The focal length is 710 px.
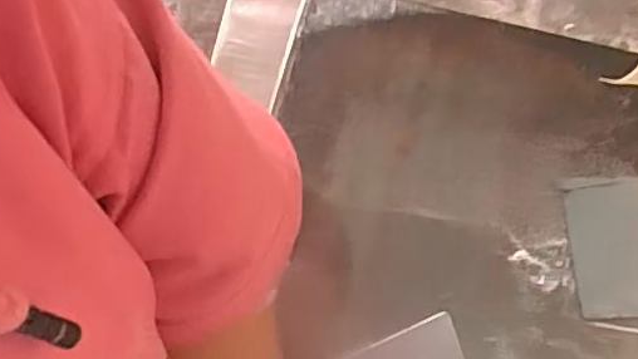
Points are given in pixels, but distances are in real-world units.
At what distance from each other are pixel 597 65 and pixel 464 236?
0.532ft

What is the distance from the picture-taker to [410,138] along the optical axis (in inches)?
20.14

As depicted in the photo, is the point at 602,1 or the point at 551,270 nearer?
the point at 551,270

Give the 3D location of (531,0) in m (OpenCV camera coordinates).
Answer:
(0.168, -0.139, 0.547)

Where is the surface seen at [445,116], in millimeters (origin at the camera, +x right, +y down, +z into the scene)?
(93, -45, 512)

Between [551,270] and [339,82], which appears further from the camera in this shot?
[339,82]

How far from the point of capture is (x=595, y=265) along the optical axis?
0.468 m

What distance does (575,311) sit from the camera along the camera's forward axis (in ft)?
1.526

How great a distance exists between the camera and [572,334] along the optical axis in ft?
1.517

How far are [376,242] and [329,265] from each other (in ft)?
0.118

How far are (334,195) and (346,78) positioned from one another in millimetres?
87

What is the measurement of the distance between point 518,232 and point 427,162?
0.266 feet

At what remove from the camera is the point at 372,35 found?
1.754ft

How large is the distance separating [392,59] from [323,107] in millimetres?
62

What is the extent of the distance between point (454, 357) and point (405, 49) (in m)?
0.225

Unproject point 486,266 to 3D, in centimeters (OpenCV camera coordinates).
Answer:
(11.7, 6.0, 47.8)

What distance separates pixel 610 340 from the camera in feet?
1.505

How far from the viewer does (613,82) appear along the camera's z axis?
50.2 centimetres

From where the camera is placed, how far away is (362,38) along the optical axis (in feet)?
1.752

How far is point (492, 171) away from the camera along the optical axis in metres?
0.495
